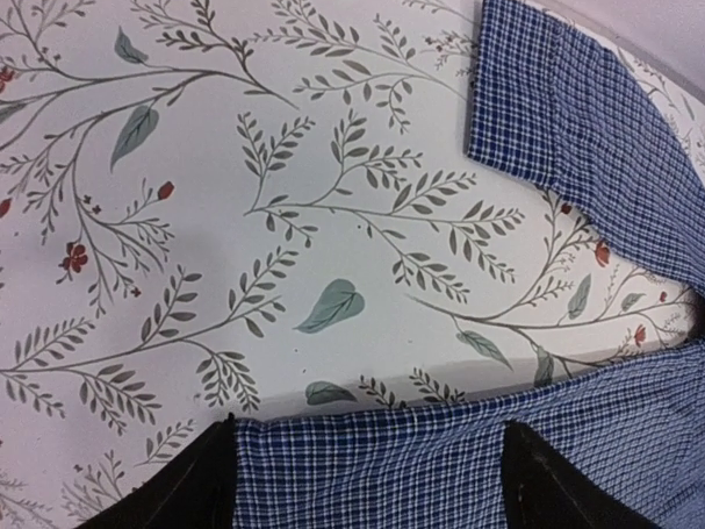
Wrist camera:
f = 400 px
> I need to point straight at the blue checked shirt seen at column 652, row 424. How much left/right, how much up/down? A rough figure will do.
22 cm right; 14 cm down
> how far forward along the tool axis is the blue checked shirt relative to the finger tips
A rough figure will do.
9 cm
